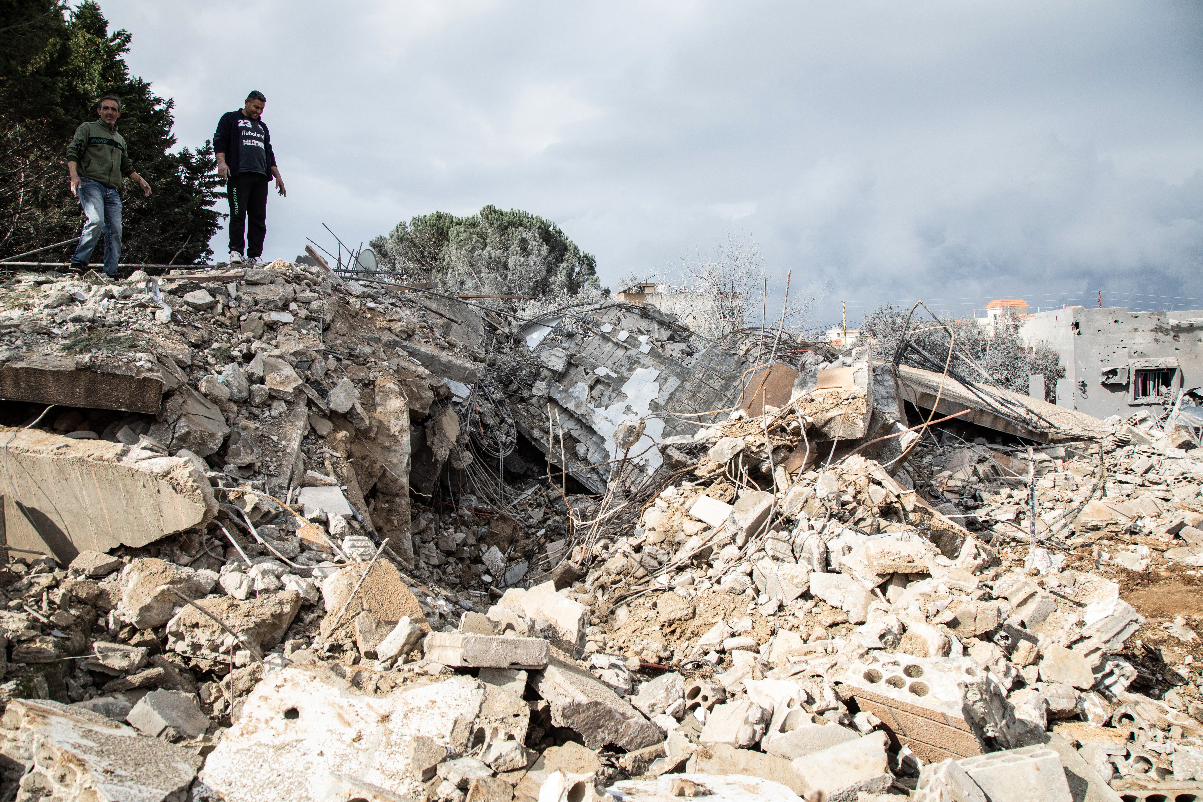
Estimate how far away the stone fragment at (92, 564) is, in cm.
289.1
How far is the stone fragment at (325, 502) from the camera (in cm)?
410.9
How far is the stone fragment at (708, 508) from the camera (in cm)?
505.1
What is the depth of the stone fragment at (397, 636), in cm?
271.9
